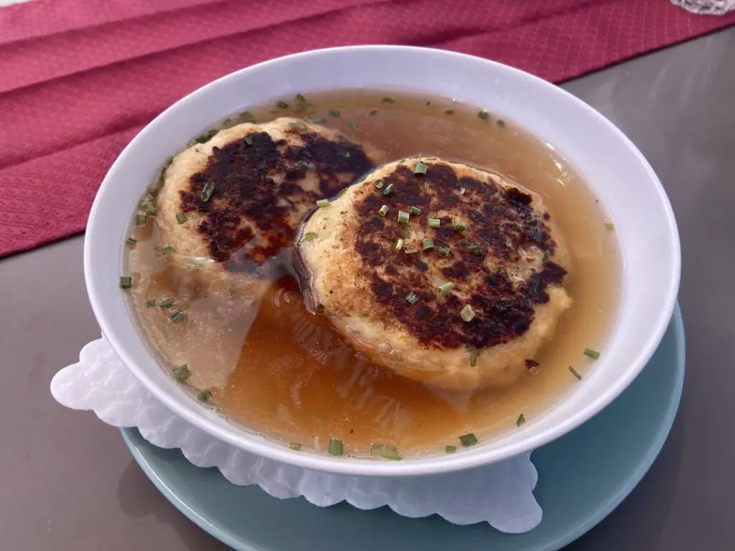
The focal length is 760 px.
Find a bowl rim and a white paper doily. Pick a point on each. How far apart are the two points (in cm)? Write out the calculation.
Bowl rim: at (353, 463), depth ≈ 18.8 cm
White paper doily: at (289, 481), depth ≈ 21.1 cm
Difference across the image ≈ 2.1 cm
Depth difference = 21.1 − 18.8 = 2.3 cm
Total distance = √(difference across the image² + depth difference²) = √(2.1² + 2.3²) = 3.1 cm
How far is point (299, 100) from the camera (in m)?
0.296
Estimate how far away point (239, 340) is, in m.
0.247
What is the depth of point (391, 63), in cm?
29.4
